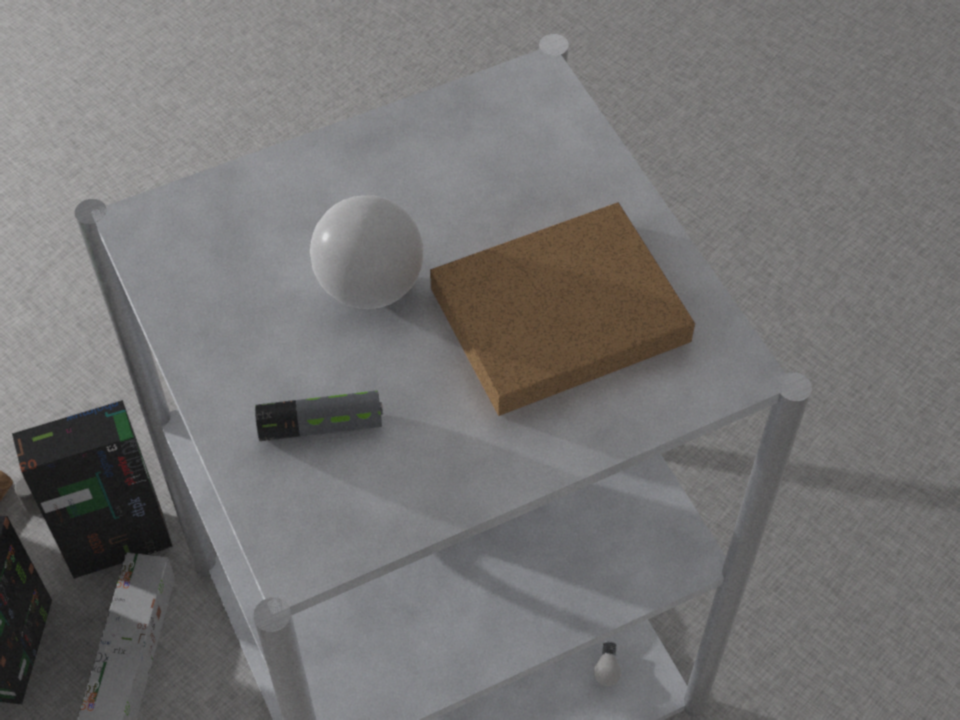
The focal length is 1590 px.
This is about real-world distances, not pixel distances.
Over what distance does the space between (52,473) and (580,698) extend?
0.475 meters

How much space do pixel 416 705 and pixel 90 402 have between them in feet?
1.902

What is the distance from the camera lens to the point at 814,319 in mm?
1567

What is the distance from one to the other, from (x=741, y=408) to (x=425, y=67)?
3.055 feet

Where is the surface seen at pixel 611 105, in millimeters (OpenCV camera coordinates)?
(143, -276, 1720)

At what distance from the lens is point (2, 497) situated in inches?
56.91

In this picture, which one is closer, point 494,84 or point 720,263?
point 494,84

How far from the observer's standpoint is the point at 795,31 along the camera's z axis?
1781mm

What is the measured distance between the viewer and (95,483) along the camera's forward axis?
4.263ft

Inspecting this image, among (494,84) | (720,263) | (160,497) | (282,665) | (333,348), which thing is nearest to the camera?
(282,665)

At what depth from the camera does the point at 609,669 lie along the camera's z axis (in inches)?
52.39

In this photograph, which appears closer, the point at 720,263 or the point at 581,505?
the point at 581,505

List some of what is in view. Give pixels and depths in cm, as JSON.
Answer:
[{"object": "box", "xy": [93, 488], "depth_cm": 130.4}, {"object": "ball", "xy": [366, 252], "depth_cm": 90.0}]

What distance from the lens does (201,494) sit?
1165 mm

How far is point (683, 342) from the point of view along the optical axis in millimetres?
934

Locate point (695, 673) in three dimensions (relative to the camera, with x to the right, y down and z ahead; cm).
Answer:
(17.4, 25.2, 127.7)

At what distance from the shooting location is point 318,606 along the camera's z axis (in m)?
1.116

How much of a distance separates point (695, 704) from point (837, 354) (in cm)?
40.5
